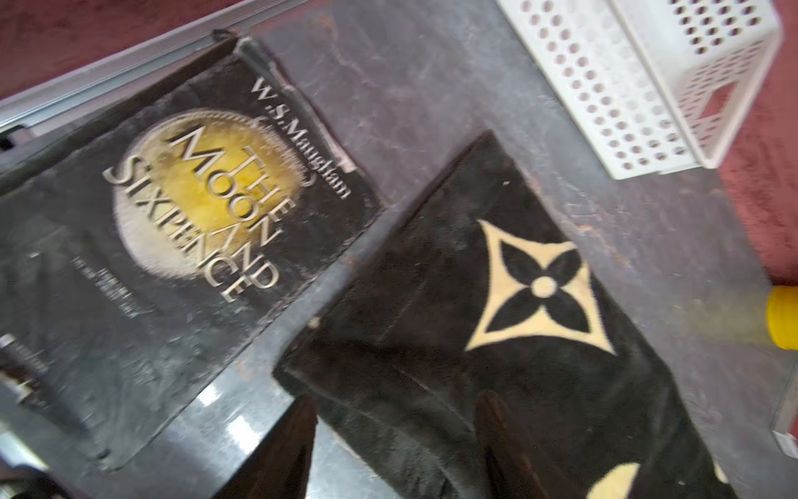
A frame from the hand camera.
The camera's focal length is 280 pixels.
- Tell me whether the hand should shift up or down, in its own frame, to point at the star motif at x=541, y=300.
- Down.
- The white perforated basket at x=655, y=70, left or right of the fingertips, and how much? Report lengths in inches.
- 8.7 inches to the right.
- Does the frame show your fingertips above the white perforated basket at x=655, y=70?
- No.
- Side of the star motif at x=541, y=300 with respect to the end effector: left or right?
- Right.
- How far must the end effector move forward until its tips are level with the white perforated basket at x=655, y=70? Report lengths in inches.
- About 8.4 inches.
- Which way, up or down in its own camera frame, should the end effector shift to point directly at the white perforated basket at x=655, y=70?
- Up.
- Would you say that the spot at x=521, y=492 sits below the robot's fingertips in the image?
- Yes.
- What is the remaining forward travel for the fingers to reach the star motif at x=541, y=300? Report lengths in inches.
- About 5.6 inches.
